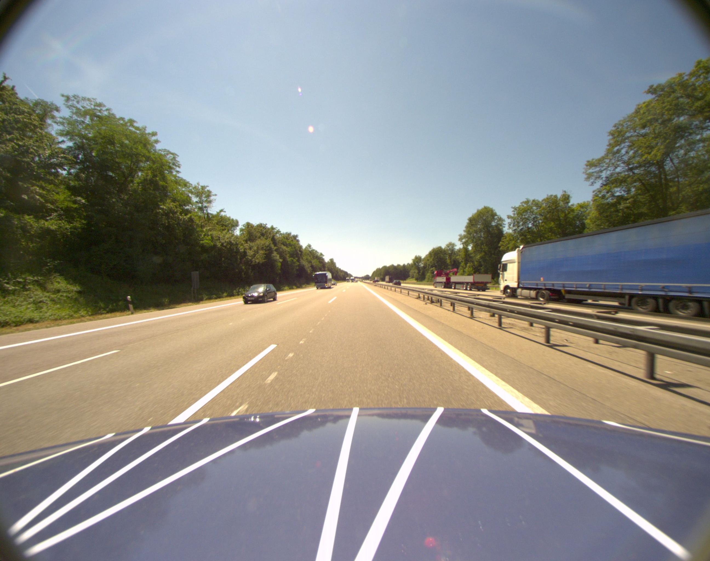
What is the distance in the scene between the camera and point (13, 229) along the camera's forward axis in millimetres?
13623

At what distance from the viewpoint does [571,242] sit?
14277 mm

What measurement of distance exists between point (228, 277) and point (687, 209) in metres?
63.6

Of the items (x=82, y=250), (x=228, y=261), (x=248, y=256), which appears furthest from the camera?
(x=248, y=256)

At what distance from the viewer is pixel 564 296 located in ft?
48.3

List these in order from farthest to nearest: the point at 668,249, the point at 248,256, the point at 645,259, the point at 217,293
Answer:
the point at 248,256 > the point at 217,293 > the point at 645,259 > the point at 668,249

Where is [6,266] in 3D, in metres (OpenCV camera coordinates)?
(-18.86, -0.88, 13.43)

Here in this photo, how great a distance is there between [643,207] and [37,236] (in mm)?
74477

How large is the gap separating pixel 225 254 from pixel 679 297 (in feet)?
122

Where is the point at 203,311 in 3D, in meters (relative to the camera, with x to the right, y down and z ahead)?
(-9.40, 1.75, 15.28)

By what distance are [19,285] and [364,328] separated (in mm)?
18832

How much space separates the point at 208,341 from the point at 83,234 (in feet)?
65.3

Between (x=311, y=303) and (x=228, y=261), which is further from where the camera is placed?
(x=228, y=261)

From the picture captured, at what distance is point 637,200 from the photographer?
35.4 metres

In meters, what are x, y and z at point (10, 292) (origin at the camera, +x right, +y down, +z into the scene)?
(-17.56, 0.49, 12.66)

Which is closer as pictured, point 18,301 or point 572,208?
point 18,301

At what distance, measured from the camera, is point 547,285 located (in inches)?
631

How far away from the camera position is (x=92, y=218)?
18.4m

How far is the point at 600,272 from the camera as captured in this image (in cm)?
1256

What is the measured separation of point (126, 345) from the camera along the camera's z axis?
23.3ft

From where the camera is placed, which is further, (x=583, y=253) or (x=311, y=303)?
(x=311, y=303)

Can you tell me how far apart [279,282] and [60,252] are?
38670 millimetres

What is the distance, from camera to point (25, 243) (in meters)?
16.2
